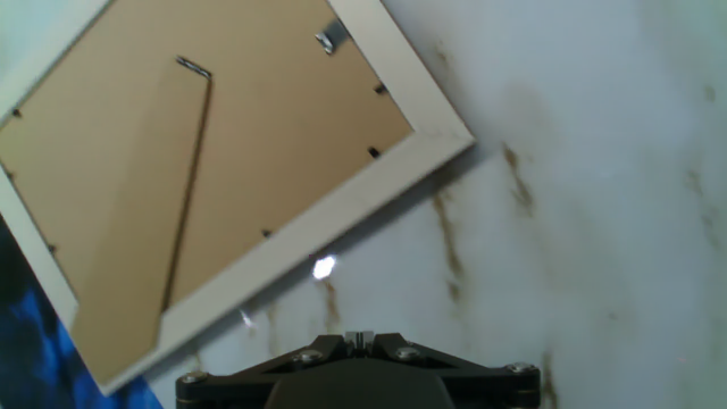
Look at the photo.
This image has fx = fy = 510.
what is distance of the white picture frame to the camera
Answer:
300 millimeters
